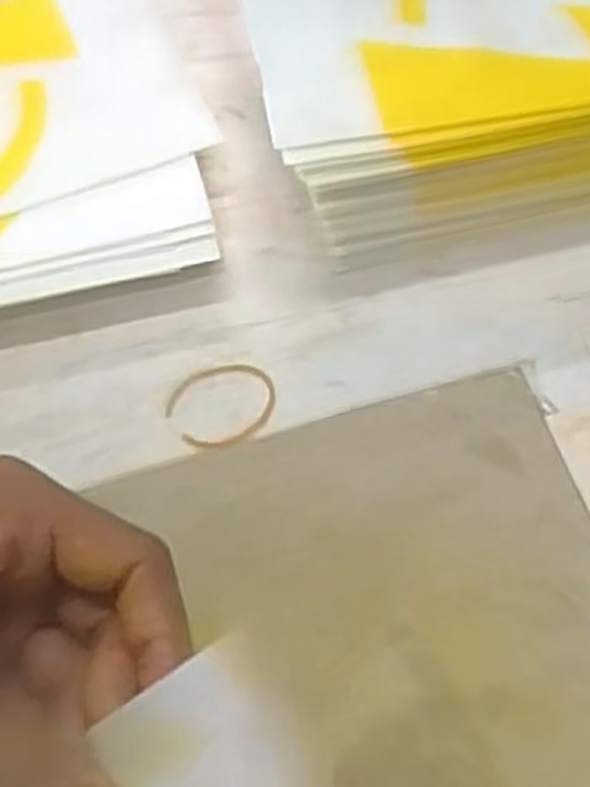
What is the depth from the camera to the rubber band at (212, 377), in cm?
37.1
